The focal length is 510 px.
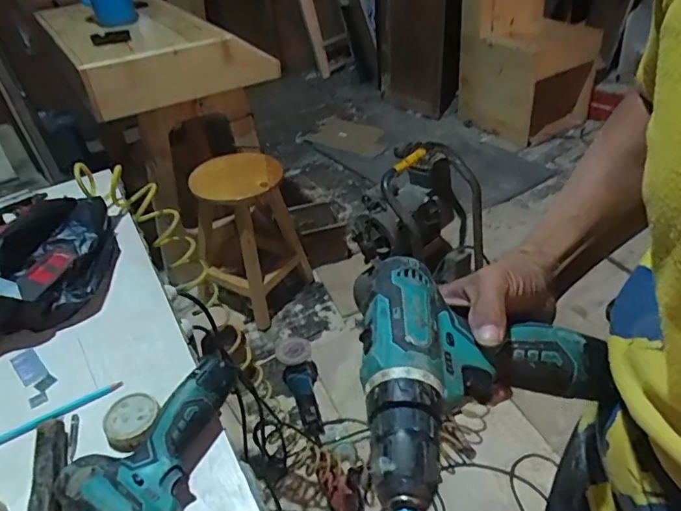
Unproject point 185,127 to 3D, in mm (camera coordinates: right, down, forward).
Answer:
(-512, -424, 1680)

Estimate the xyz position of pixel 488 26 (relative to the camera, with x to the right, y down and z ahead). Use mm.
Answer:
(737, -1142, 2536)

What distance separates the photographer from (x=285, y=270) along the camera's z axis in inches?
69.11

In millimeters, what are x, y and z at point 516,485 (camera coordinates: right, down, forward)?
(424, 552, 1222)

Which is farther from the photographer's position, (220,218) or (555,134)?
(555,134)

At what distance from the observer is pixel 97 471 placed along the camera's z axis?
0.485 m

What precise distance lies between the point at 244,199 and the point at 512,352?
4.119 feet

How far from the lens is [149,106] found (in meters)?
1.481

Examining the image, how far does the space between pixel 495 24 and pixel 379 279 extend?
8.451ft

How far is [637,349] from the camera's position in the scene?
333mm

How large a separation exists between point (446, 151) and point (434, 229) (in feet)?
0.754

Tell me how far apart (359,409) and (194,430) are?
3.300 feet

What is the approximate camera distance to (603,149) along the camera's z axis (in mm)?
428

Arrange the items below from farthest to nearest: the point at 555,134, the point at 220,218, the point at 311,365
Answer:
1. the point at 555,134
2. the point at 220,218
3. the point at 311,365

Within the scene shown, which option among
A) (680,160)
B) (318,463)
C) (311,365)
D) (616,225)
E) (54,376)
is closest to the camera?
(680,160)

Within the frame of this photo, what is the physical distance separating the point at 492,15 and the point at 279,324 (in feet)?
6.228

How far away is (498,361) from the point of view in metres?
0.348

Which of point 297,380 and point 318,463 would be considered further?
point 297,380

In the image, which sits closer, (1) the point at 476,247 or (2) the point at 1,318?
(2) the point at 1,318

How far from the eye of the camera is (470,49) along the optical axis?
102.15 inches

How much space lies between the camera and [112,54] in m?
1.442

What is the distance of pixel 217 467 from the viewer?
53.4 centimetres

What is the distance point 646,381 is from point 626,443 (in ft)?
0.217
